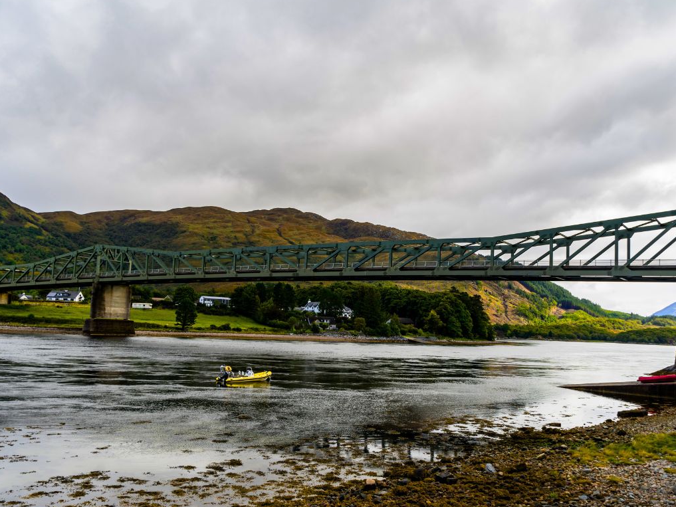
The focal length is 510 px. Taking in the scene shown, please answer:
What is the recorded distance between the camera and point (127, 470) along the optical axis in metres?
17.3

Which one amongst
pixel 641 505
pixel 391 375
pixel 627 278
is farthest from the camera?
pixel 627 278

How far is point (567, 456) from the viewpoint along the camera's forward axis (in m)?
19.6

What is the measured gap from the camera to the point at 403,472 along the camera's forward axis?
1740 centimetres

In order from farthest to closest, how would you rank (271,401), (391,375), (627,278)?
(627,278) > (391,375) > (271,401)

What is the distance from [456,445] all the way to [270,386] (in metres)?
24.0

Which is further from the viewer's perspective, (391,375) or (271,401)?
(391,375)

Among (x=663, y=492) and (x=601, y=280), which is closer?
(x=663, y=492)

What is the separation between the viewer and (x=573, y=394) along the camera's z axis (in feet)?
145

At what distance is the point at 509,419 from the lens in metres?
29.9

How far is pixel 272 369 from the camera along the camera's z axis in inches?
2327

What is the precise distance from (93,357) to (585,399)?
5797 centimetres

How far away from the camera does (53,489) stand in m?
15.2

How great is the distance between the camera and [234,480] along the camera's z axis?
16398mm

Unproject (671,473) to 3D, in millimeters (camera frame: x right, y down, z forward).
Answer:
(11089, 7328, 16355)

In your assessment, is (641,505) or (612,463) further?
(612,463)

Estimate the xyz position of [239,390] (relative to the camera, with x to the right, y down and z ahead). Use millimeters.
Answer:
(-7919, 11120, 41056)

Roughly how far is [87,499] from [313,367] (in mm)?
49617

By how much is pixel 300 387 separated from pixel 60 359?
34.6 metres

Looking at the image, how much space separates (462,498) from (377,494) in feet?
8.17

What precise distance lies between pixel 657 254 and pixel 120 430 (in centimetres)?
7379

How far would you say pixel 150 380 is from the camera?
4451cm

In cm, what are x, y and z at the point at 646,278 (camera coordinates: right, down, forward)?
(4510, 378, 7298)
